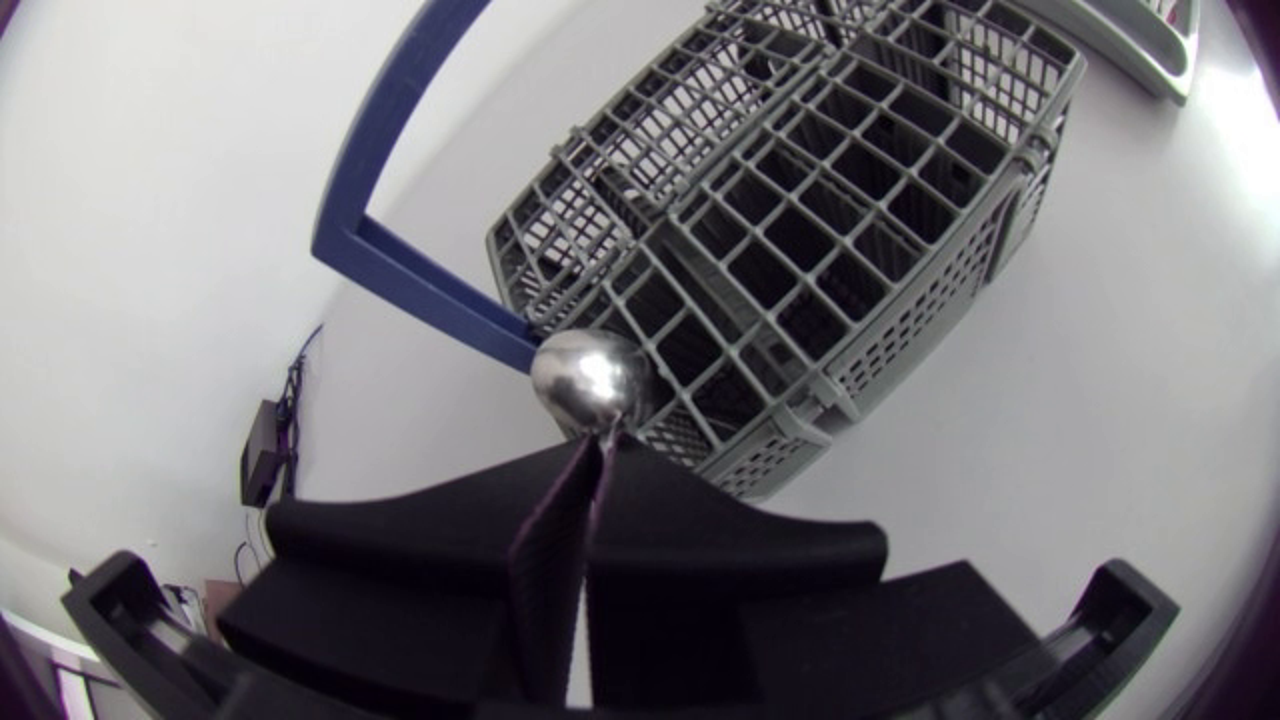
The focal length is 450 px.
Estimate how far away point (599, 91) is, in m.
0.40
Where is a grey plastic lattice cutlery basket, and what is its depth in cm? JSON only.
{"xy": [841, 223], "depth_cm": 11.3}
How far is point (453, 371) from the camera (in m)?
0.38
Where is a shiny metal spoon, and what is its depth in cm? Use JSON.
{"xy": [585, 381], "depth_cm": 11.3}
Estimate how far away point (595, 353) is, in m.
0.12
